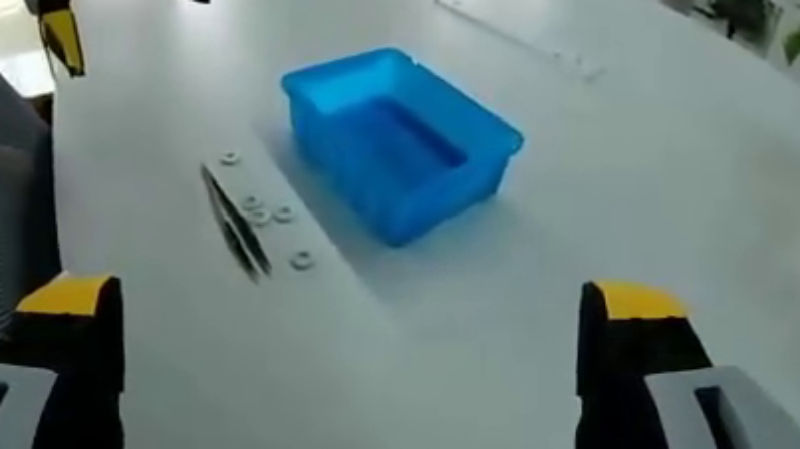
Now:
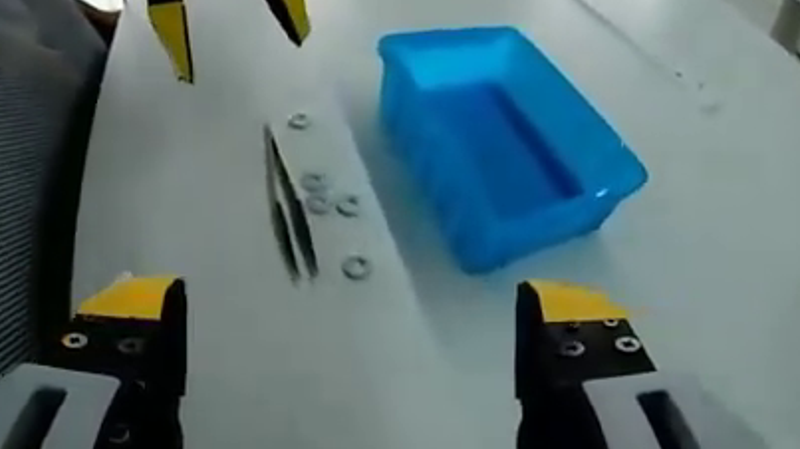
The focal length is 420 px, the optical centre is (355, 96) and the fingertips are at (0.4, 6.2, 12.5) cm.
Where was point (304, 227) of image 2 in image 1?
[252, 238]
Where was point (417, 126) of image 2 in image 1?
[325, 142]
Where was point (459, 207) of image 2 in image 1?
[373, 197]
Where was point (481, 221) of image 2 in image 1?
[389, 198]
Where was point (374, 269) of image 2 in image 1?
[316, 259]
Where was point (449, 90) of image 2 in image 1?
[348, 109]
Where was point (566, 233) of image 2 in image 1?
[468, 198]
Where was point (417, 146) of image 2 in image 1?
[328, 157]
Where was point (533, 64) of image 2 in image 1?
[413, 74]
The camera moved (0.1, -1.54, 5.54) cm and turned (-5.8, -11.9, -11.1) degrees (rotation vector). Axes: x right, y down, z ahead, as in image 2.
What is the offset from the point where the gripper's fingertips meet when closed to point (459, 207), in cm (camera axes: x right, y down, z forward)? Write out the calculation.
In image 1: (373, 197)
Lens distortion: too large to triangulate
Estimated depth ~ 20.7 cm
Right of the camera ~ 5.4 cm
Down from the camera ~ 5.8 cm
From the fingertips = (right, down, depth) - fingertips = (5.4, 5.8, 20.7) - (0.4, 6.2, 12.5) = (5.0, -0.4, 8.2) cm
Between the fingers? no
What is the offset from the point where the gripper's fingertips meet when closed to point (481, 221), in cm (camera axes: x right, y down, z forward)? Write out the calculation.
In image 1: (389, 198)
Lens distortion: too large to triangulate
Estimated depth ~ 18.3 cm
Right of the camera ~ 5.8 cm
Down from the camera ~ 5.8 cm
From the fingertips = (right, down, depth) - fingertips = (5.8, 5.8, 18.3) - (0.4, 6.2, 12.5) = (5.4, -0.4, 5.8) cm
Between the fingers? no
